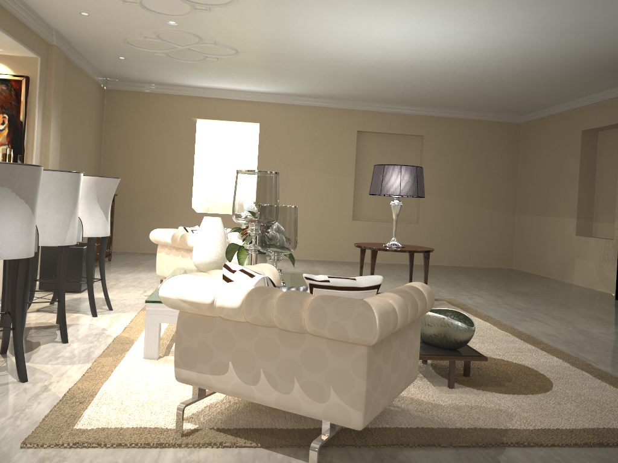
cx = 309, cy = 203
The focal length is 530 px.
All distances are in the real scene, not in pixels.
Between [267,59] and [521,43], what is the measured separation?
2.57m

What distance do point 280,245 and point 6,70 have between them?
3672 millimetres

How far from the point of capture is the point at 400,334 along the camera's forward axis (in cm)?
189

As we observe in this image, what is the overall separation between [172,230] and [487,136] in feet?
18.3

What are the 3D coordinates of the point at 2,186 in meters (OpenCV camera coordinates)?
(-1.26, -0.07, 2.21)

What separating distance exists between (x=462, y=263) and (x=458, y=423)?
6.30m

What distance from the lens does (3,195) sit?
87.4 inches

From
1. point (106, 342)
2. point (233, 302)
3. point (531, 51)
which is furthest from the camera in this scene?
point (531, 51)

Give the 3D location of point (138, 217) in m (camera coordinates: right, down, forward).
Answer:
(-2.40, 0.20, 7.53)

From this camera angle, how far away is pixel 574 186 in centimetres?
684

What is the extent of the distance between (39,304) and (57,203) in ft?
4.35

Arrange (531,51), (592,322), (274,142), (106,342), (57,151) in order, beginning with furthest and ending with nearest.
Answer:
1. (274,142)
2. (57,151)
3. (531,51)
4. (592,322)
5. (106,342)

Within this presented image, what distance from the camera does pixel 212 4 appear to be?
425 cm

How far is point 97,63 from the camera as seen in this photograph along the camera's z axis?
21.5ft

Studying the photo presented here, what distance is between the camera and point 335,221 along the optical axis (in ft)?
25.9

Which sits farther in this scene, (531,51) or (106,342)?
(531,51)

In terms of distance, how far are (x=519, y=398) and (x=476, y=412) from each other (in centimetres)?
31

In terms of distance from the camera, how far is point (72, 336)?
305 cm

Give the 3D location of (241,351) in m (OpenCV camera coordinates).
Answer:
(-0.23, 0.51, 1.81)

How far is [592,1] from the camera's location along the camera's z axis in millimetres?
3758

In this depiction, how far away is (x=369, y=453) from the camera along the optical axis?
1817mm

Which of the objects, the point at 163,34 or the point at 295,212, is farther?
the point at 163,34

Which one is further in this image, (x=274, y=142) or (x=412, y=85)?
(x=274, y=142)
